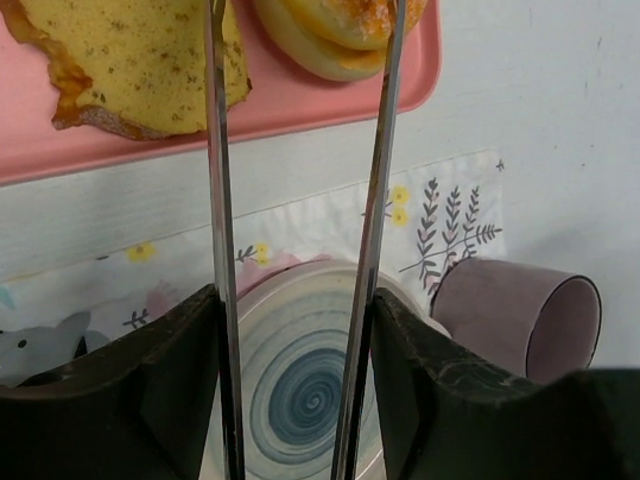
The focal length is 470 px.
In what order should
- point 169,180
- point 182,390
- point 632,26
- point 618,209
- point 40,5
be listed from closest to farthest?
point 182,390
point 40,5
point 169,180
point 632,26
point 618,209

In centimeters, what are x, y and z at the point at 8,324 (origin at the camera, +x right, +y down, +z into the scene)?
(-13.9, 3.8, 20.4)

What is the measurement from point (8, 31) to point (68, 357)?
14.5 centimetres

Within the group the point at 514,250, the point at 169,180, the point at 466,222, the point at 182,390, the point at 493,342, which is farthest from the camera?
the point at 514,250

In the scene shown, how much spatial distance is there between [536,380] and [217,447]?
0.750 feet

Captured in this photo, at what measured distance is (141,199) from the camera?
8.96 inches

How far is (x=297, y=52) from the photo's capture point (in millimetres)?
235

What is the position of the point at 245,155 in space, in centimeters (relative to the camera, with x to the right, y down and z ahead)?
(-4.1, -4.6, 25.4)

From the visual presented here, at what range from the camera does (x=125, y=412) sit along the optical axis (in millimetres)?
72

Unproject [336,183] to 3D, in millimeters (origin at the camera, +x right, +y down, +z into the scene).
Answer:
(10, -35, 290)

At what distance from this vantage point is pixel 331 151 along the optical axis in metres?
0.285

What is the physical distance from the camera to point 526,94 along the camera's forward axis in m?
0.380

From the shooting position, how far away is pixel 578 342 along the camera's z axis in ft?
1.116

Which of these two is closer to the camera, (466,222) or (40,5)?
(40,5)

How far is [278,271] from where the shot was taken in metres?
0.275

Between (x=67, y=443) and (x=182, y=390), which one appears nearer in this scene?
(x=67, y=443)

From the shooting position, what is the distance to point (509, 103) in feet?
1.214

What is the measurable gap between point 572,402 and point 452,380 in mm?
38

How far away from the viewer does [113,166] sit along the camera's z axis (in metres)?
0.219

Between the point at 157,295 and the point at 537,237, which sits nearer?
the point at 157,295

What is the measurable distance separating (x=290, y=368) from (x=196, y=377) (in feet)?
0.587

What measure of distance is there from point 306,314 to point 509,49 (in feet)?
0.845

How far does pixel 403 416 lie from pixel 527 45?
371 millimetres
